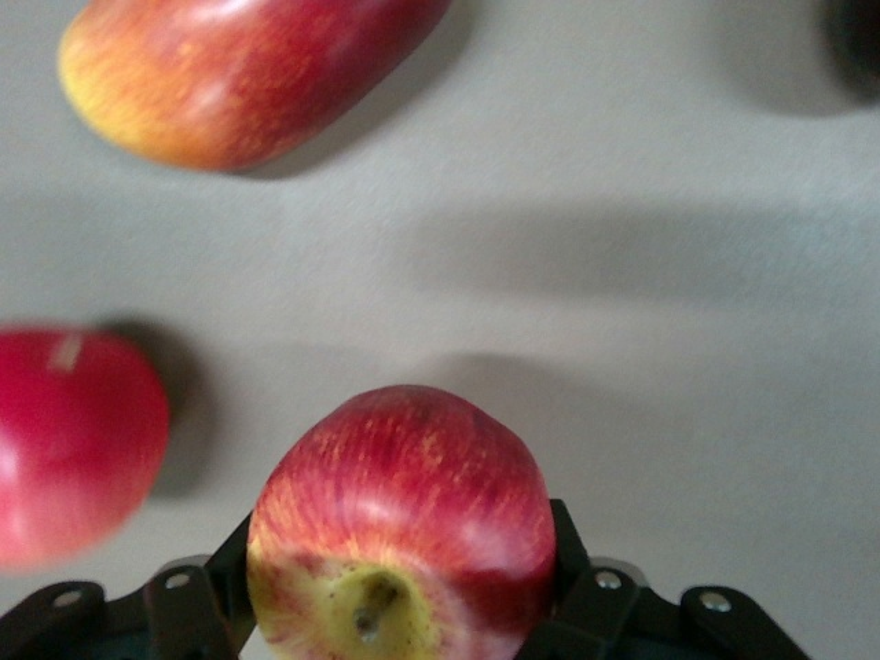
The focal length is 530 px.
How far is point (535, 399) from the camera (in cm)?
19.5
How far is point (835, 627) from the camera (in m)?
0.20
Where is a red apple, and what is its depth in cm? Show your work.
Pixel: (84, 406)
Opposite edges: (84, 330), (84, 549)
Size in pixels = 549 - 330 = 219 px
Physical size ≈ 6.7 cm
Depth = focal length × physical size / size in pixels = 530 × 6.7 / 219 = 16.2 cm
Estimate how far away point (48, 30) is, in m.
0.19
